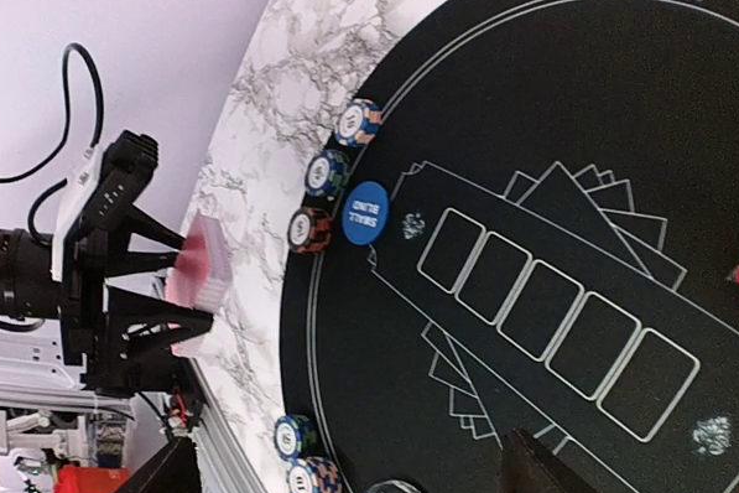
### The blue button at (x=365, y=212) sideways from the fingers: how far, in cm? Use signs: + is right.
+1.5

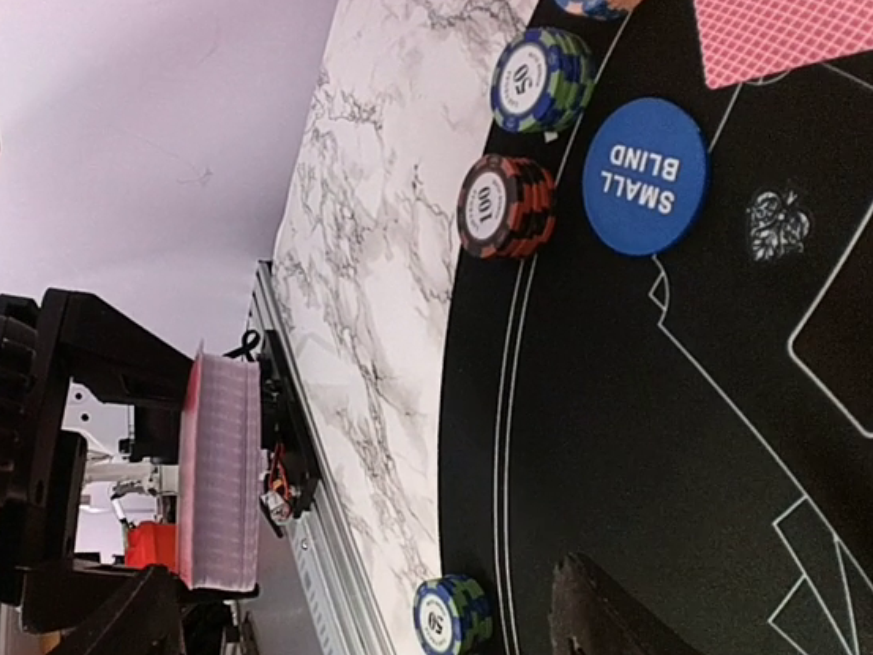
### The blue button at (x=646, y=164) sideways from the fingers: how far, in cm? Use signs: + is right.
+8.4

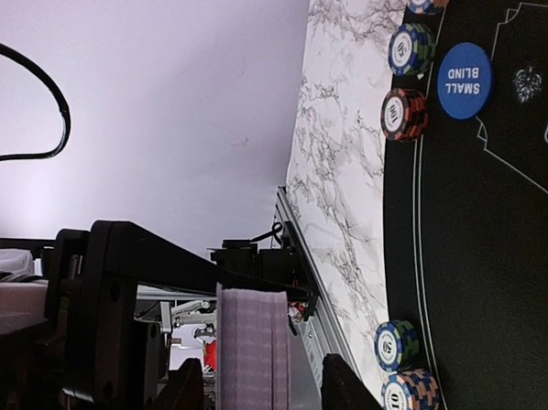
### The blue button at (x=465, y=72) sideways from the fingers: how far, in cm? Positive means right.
+12.2

